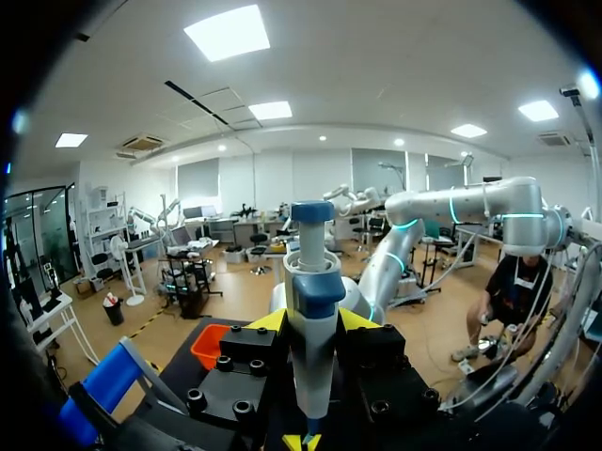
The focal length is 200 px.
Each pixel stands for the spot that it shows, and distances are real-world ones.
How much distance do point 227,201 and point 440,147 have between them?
586.1cm

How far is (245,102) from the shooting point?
7.298 feet

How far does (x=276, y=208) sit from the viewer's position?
17.078ft

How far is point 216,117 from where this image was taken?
2.537m

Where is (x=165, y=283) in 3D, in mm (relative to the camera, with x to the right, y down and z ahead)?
(-2139, 703, 2294)

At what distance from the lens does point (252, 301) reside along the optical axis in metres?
2.317

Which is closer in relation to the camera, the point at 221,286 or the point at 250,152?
the point at 221,286

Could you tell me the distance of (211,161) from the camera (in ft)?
16.278

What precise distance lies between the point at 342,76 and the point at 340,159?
3325 mm

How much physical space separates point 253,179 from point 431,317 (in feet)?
16.321

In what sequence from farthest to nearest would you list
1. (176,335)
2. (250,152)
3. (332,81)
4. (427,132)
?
(250,152) > (427,132) > (332,81) > (176,335)

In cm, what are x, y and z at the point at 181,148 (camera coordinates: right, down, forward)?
(-279.2, -185.9, 332.7)

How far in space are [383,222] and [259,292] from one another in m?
2.576

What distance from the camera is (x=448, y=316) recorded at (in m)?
1.709

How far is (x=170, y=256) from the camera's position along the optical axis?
162.0cm

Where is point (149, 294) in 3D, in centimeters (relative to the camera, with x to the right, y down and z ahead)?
(-244.5, 89.4, 217.8)

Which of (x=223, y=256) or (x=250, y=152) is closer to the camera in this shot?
(x=223, y=256)

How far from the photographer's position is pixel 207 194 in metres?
5.150

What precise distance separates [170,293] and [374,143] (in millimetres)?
5143

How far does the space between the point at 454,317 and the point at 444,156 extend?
518.7cm

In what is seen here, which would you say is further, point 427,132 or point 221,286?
point 427,132

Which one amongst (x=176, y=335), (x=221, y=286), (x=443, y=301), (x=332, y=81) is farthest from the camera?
(x=221, y=286)

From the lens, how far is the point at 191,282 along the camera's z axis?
2.329m
